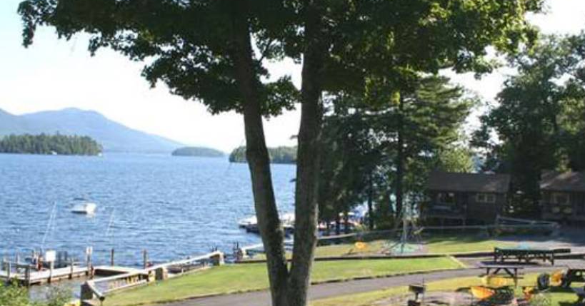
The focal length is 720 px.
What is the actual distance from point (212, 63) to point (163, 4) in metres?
2.20

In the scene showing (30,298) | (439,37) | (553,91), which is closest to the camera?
(439,37)

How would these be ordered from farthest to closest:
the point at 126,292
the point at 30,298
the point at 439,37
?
the point at 30,298 > the point at 126,292 > the point at 439,37

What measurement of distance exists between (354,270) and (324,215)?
2433 centimetres

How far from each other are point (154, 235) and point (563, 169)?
4122 centimetres

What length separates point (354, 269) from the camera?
3258cm

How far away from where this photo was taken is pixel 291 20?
1343 cm

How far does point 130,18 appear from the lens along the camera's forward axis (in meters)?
13.2

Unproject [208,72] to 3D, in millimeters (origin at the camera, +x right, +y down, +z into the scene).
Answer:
(-1755, -1679, 14851)

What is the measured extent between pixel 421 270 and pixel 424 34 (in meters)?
19.4

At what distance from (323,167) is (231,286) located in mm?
27036

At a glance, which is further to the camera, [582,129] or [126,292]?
[582,129]

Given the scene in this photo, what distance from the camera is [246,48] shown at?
14.1 metres

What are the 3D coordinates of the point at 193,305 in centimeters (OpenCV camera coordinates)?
(-346, 532, 2489)

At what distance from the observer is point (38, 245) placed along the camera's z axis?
65148mm

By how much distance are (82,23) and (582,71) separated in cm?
5429

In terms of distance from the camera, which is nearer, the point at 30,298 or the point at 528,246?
the point at 528,246

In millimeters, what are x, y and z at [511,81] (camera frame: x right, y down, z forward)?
(19152, -6256, 63773)

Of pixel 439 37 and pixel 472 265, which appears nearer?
pixel 439 37

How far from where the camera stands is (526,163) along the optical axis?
60701mm

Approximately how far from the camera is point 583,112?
6348 centimetres

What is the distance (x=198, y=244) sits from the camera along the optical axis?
71849 mm

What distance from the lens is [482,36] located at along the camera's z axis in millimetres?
13345
